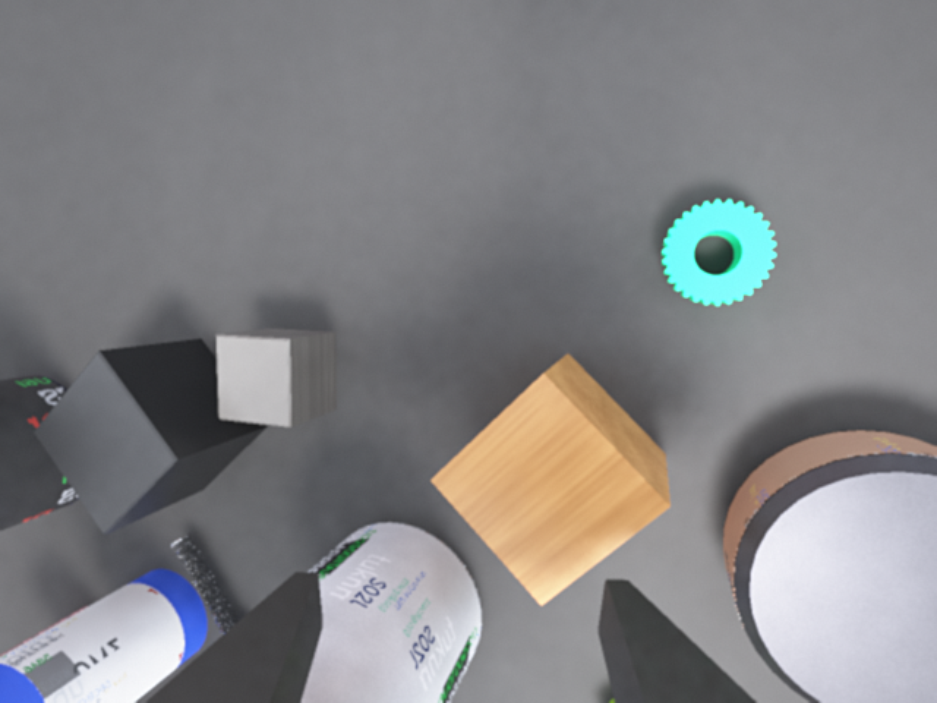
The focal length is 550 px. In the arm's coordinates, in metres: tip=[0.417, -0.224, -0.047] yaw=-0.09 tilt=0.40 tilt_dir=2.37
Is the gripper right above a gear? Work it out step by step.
Gear: at (740, 237)
Spot straight below the gripper: (501, 533)
Gap right in the picture ≈ 0.066 m
Gap up in the picture ≈ 0.093 m
Picture right, in the arm's axes = (cos(yaw), sin(yaw)) = (cos(-0.09), sin(-0.09)) = (0.996, -0.090)
Picture up, in the arm's axes = (-sin(yaw), cos(yaw)) = (0.090, 0.996)
Move = gap right · picture right + gap up · picture up = 0.066 · (0.996, -0.090) + 0.093 · (0.090, 0.996) = (0.074, 0.087) m
Target = tip + move = (0.417, -0.224) + (0.074, 0.087) = (0.491, -0.137) m
Distance to move = √(0.074² + 0.087²) = 0.114 m
Lined up (within 0.02 m)? 0.114 ≥ 0.02, so no
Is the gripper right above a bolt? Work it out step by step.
Bolt: at (205, 583)
Spot straight below the gripper: (501, 533)
Gap right in the picture ≈ -0.157 m
Gap up in the picture ≈ -0.070 m
Picture right, in the arm's axes = (cos(yaw), sin(yaw)) = (cos(-0.09), sin(-0.09)) = (0.996, -0.090)
Picture up, in the arm's axes = (-sin(yaw), cos(yaw)) = (0.090, 0.996)
Move = gap right · picture right + gap up · picture up = -0.157 · (0.996, -0.090) + (-0.070) · (0.090, 0.996) = (-0.163, -0.056) m
Target = tip + move = (0.417, -0.224) + (-0.163, -0.056) = (0.254, -0.280) m
Distance to move = √((-0.163)² + (-0.056)²) = 0.172 m
Lined up (within 0.02 m)? 0.172 ≥ 0.02, so no
